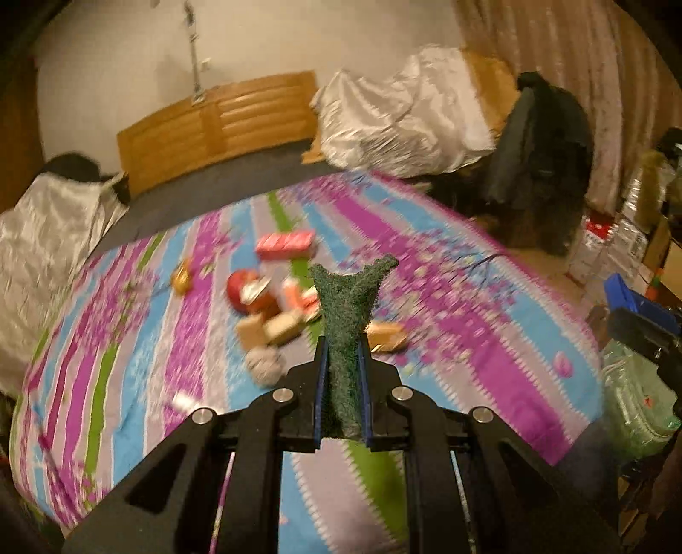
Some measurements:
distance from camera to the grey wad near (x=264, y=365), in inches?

12.5

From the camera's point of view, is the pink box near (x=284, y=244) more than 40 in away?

no

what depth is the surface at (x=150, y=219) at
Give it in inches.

37.8

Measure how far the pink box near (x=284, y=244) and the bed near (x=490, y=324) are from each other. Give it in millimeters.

437

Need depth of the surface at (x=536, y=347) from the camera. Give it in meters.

0.307

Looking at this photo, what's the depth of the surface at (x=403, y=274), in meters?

0.476

